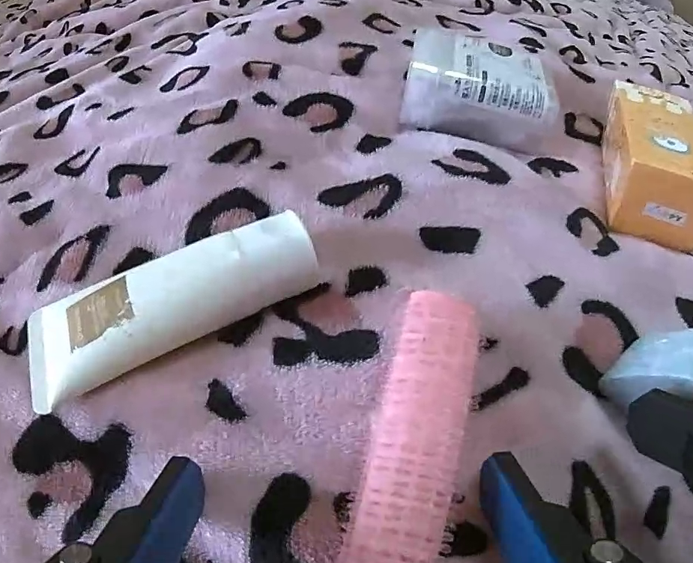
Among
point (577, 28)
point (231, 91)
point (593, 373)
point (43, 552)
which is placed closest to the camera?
point (43, 552)

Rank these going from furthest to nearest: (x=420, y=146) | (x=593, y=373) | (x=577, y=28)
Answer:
(x=577, y=28) > (x=420, y=146) > (x=593, y=373)

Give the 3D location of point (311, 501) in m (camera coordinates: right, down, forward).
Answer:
(-0.009, 0.058, 0.112)

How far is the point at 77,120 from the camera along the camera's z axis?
0.776ft

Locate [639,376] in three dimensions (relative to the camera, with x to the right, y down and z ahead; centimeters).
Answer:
(8.8, 2.6, 11.5)

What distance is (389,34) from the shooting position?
0.971ft

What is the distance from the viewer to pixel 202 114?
0.730 feet

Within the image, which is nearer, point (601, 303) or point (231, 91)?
point (601, 303)

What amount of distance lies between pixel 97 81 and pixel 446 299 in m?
0.301

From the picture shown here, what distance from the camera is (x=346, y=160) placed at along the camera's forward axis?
20.5 cm

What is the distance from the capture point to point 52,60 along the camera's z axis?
13.84 inches

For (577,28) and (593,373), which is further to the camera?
(577,28)

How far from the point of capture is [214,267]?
14.1 centimetres

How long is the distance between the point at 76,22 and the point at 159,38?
0.711 ft

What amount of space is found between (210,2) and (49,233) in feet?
1.077

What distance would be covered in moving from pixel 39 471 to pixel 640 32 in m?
0.692

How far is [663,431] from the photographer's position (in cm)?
9.7

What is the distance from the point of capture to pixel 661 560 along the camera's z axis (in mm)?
95

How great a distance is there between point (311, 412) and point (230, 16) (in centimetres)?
38.3

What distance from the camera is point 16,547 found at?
0.097 m

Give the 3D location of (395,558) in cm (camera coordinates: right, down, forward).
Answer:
(1.1, 6.0, 8.7)

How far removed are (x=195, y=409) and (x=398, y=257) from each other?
0.086 meters

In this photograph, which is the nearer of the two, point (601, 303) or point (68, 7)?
point (601, 303)
